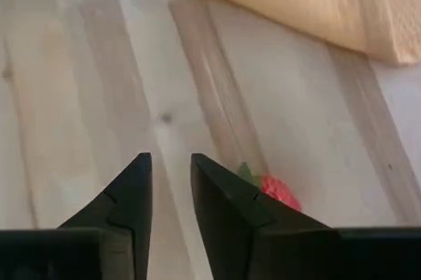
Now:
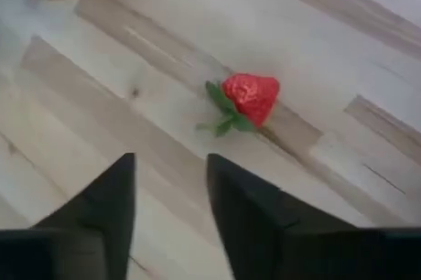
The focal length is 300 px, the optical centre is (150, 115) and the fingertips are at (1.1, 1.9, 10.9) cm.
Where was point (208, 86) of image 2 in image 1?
[242, 167]
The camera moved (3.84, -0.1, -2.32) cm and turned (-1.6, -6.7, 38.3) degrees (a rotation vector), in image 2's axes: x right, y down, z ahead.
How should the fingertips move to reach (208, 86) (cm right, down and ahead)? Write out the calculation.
In image 1: (242, 167)
Lens distortion: small
Corrected for the turn = (242, 167) rotated by (1.6, 6.7, -38.3) degrees = (290, 78)
Parallax in x = 290 - 208 = 82 px
Pixels from centre = 290 - 150 = 140 px
Depth = (focal length * move right - pixels from centre * move ahead) / parallax = (300 * 3.84 - 140 * (-2.32)) / 82 = (1152 - (-324.8)) / 82 = 1476.8 / 82 = 18.0 cm
Right of the camera = (x - centre x) * depth / focal length = (208 - 150) * 18.0 / 300 = 3.5 cm
Down from the camera = (y - centre y) * depth / focal length = (86 - 115) * 18.0 / 300 = -1.7 cm
Offset = (right, down, depth) - fingertips = (3.5, -1.7, 18.0) - (1.1, 1.9, 10.9) = (2.4, -3.6, 7.1) cm
Between the fingers? no
